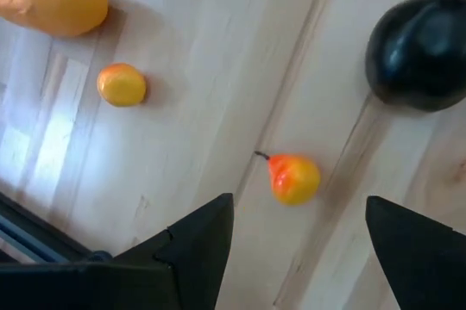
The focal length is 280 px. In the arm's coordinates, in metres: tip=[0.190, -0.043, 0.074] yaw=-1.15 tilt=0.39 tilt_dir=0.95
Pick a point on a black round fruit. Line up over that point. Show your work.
Black round fruit: at (430, 52)
Spot straight below the gripper: (312, 188)
Offset right in the image: about 0.055 m
Offset up in the image: about 0.065 m
Image right, in the arm's axes = (cos(yaw), sin(yaw)) = (cos(-1.15), sin(-1.15)) = (0.408, -0.913)
Image up, in the arm's axes = (-sin(yaw), cos(yaw)) = (0.913, 0.408)
Move = offset right * image right + offset up * image up = 0.055 * (0.408, -0.913) + 0.065 * (0.913, 0.408) = (0.082, -0.024) m
Target = tip + move = (0.190, -0.043) + (0.082, -0.024) = (0.272, -0.067) m
Distance to move = sqrt(0.082^2 + (-0.024)^2) = 0.085 m
Already lined up (within 0.02 m)? 0.085 >= 0.02, so no
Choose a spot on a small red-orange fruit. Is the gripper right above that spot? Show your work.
Small red-orange fruit: at (293, 179)
Spot straight below the gripper: (312, 188)
Offset right in the image: about -0.011 m
Offset up in the image: about 0.005 m
Image right, in the arm's axes = (cos(yaw), sin(yaw)) = (cos(-1.15), sin(-1.15)) = (0.408, -0.913)
Image up, in the arm's axes = (-sin(yaw), cos(yaw)) = (0.913, 0.408)
Move = offset right * image right + offset up * image up = -0.011 * (0.408, -0.913) + 0.005 * (0.913, 0.408) = (0.000, 0.012) m
Target = tip + move = (0.190, -0.043) + (0.000, 0.012) = (0.190, -0.031) m
Distance to move = sqrt(0.000^2 + 0.012^2) = 0.012 m
Lined up (within 0.02 m)? 0.012 < 0.02, so yes
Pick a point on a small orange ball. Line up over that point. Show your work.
Small orange ball: at (122, 84)
Spot straight below the gripper: (312, 188)
Offset right in the image: about -0.137 m
Offset up in the image: about 0.071 m
Image right, in the arm's axes = (cos(yaw), sin(yaw)) = (cos(-1.15), sin(-1.15)) = (0.408, -0.913)
Image up, in the arm's axes = (-sin(yaw), cos(yaw)) = (0.913, 0.408)
Move = offset right * image right + offset up * image up = -0.137 * (0.408, -0.913) + 0.071 * (0.913, 0.408) = (0.009, 0.154) m
Target = tip + move = (0.190, -0.043) + (0.009, 0.154) = (0.199, 0.111) m
Distance to move = sqrt(0.009^2 + 0.154^2) = 0.154 m
Already lined up (within 0.02 m)? 0.154 >= 0.02, so no
